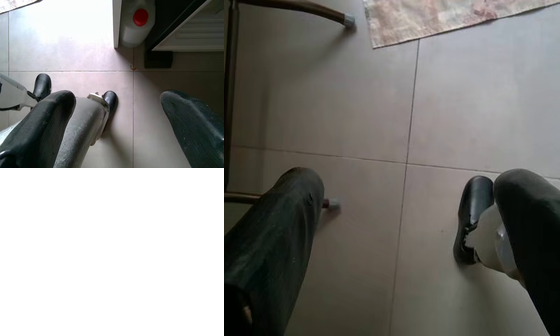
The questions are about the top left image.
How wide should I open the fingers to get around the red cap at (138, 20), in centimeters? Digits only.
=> 4.0
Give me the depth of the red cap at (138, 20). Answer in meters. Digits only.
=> 0.392
